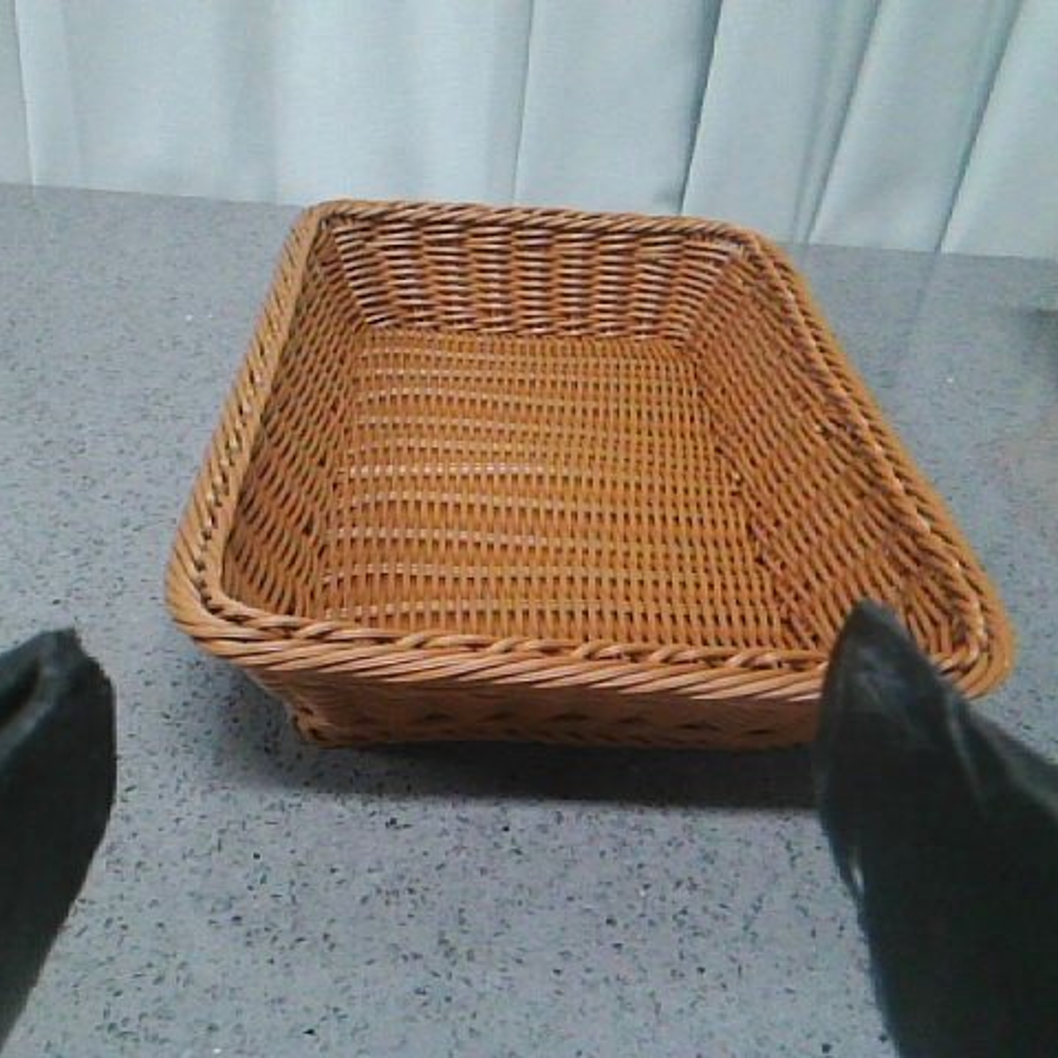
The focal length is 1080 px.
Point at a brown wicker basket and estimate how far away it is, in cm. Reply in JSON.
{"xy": [554, 474], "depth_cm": 45.7}
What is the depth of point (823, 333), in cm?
46.2
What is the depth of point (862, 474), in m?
0.388
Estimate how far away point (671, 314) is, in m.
0.566
